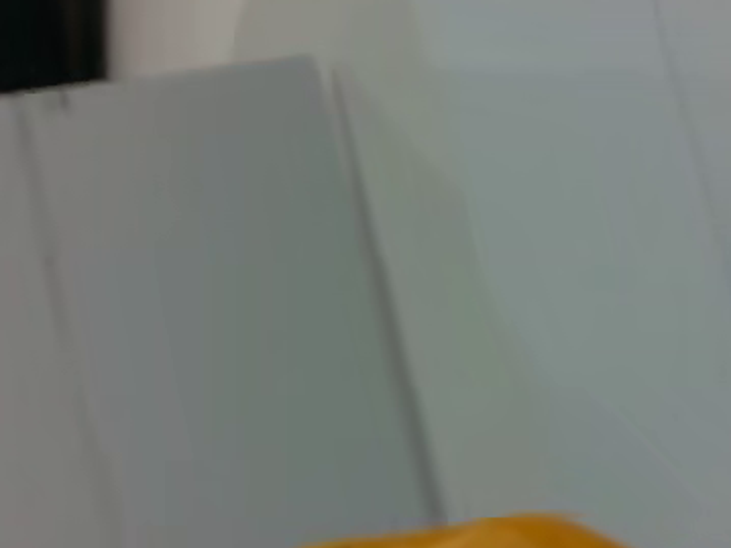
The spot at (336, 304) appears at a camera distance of 1.522 meters.
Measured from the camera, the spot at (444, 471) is 1.406 meters away.
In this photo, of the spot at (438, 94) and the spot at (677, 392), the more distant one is the spot at (438, 94).
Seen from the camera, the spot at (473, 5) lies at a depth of 1.023 meters.
